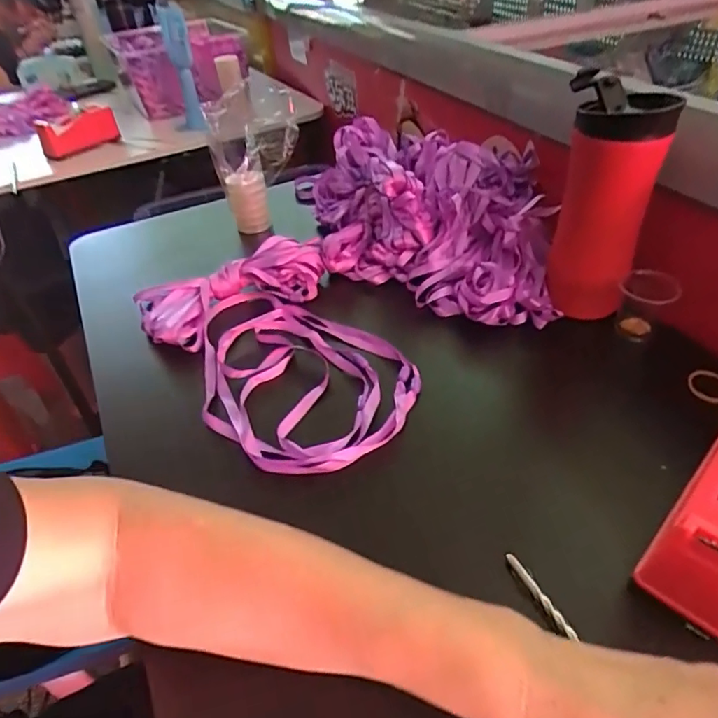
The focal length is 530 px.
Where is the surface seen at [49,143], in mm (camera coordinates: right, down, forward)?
(-681, -475, 1167)

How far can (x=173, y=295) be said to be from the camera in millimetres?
562

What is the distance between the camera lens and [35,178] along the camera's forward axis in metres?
1.15

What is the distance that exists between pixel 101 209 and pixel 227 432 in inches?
41.19

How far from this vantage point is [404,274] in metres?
0.59

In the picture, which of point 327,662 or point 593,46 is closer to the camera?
point 327,662

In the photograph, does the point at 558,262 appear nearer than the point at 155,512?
No

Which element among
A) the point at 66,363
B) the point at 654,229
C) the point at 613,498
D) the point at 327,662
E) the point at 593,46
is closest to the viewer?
the point at 327,662

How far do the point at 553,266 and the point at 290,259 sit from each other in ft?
0.90

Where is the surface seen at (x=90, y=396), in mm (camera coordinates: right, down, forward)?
(-786, 110, 1552)

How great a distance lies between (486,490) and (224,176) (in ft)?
1.70

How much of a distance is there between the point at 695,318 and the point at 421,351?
10.62 inches

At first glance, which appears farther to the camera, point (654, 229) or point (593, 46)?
point (593, 46)

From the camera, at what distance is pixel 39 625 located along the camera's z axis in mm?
267

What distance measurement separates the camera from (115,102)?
56.93 inches

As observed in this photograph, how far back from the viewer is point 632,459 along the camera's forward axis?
540 millimetres

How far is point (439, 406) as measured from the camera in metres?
0.58

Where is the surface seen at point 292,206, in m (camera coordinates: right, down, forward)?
(-0.101, -0.231, 0.801)

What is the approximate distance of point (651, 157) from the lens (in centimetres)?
41.9

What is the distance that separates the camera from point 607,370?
514 millimetres

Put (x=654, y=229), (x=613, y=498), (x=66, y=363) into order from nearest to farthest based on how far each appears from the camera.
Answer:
(x=654, y=229) < (x=613, y=498) < (x=66, y=363)

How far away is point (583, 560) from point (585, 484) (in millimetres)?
87

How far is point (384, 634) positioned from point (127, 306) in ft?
2.19
